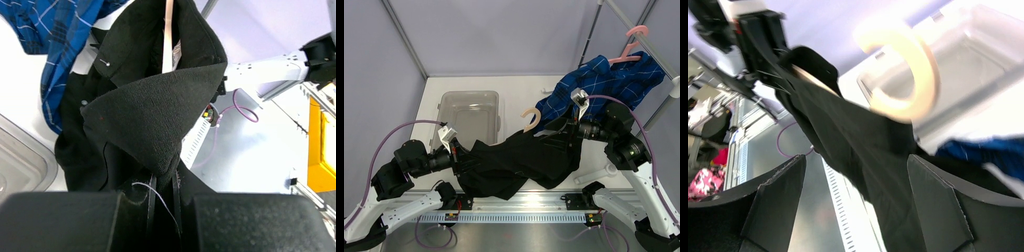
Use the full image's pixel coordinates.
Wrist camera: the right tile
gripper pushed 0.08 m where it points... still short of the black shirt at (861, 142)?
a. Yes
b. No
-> b
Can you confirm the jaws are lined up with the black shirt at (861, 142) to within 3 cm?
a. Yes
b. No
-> b
